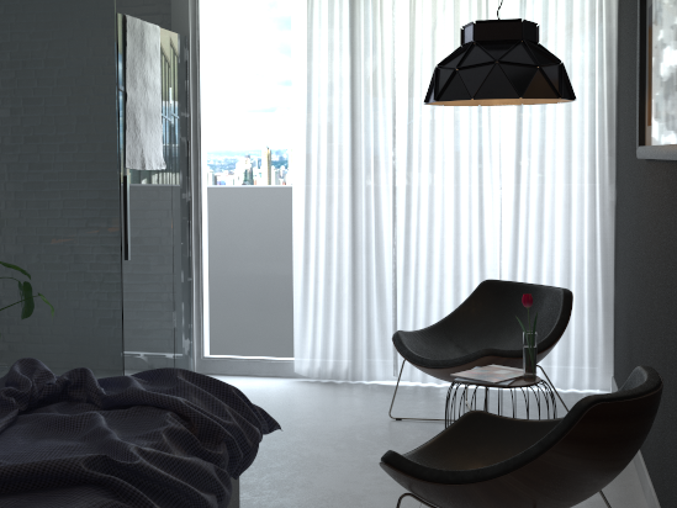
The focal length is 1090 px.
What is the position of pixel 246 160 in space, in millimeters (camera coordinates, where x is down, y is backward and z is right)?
(-576, -6705, -573)

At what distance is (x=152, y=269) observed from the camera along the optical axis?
6043 mm

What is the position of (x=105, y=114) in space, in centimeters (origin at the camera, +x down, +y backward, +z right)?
(-72, -552, -120)

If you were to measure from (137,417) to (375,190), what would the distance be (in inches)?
131

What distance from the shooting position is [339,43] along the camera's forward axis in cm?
640

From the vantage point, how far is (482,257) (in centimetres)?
635

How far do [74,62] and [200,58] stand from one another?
1260 millimetres

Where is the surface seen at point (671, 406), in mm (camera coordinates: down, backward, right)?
(502, -3707, 1094)

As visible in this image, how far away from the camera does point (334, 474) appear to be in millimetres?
4691

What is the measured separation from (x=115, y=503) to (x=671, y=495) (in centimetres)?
194

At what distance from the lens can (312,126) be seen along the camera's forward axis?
21.3 feet

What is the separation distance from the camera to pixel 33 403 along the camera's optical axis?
3.56 metres

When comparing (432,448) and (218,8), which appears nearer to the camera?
(432,448)

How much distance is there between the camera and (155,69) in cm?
604

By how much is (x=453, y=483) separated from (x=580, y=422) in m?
0.41

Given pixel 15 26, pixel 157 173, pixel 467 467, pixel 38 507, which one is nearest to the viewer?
pixel 38 507

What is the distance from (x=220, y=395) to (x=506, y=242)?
3120 millimetres

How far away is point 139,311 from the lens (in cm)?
585

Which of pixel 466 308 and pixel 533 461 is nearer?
pixel 533 461

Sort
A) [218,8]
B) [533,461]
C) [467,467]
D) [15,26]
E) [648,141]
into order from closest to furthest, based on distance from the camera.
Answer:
[533,461]
[467,467]
[648,141]
[15,26]
[218,8]

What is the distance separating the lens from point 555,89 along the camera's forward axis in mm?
4257

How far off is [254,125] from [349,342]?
145 centimetres
